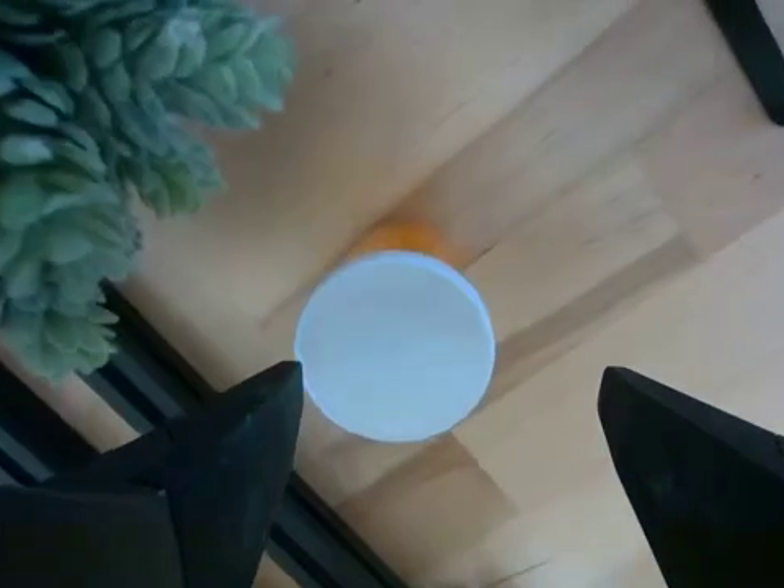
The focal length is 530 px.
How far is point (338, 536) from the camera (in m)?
0.199
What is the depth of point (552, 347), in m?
0.186
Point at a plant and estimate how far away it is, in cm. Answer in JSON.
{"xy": [43, 90], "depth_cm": 6.8}
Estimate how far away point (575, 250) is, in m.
0.176
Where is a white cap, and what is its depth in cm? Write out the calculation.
Location: (394, 337)
Opposite edges: (367, 257), (424, 438)
Span in the image = sqrt((424 - 367)^2 + (438 - 257)^2) = 190 px
Real span ≈ 4.4 cm
Depth = focal length * real span / span in the image = 530 * 4.4 / 190 = 12.3 cm
